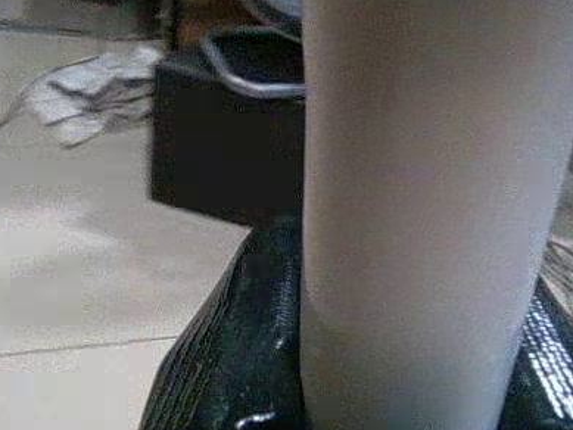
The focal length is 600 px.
Please give distance of the surface at (528, 361) from the surface at (90, 120). I need it in m. Return JSON. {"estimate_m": 1.300}
Of the surface at (528, 361) and the surface at (211, 99), which has the smaller depth? Return JSON. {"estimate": "surface at (528, 361)"}
which one closer to camera, the surface at (214, 327) or the surface at (90, 120)? Return JSON. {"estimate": "surface at (214, 327)"}
How far is it from the surface at (187, 47) over to the surface at (554, 343) (m)? Return JSON. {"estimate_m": 0.997}
When you look at this photo, can you tell me which of the two, the surface at (554, 343) or the surface at (187, 47), is positioned farther away from the camera that took it? Return JSON. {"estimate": "surface at (187, 47)"}
